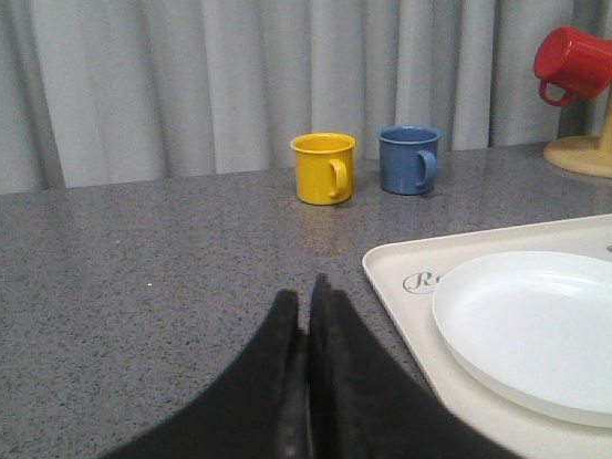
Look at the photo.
1. Camera-wise, the surface at (520, 416) or the surface at (310, 72), which is closer?
The surface at (520, 416).
2. How far is the surface at (529, 150) from me, looking through this camera? No need to be exact.
792 millimetres.
3. Estimate depth: the surface at (490, 433). No need to be exact.
318 millimetres.
4. How far from the surface at (238, 129) is the surface at (529, 150)? No need to be exact.
425 millimetres.
5. Report the point-to-point distance between the surface at (310, 72) and the surface at (265, 81). No need to be exact.
64 millimetres.
6. Estimate how far from the lens the surface at (238, 129) is. No need to be exact.
743 millimetres.
7. distance camera the surface at (303, 66)
No need to be exact.
734 millimetres.
8. How much distance lies between the surface at (520, 416) and the surface at (490, 433), point to point? No need to be exact.
24 millimetres.
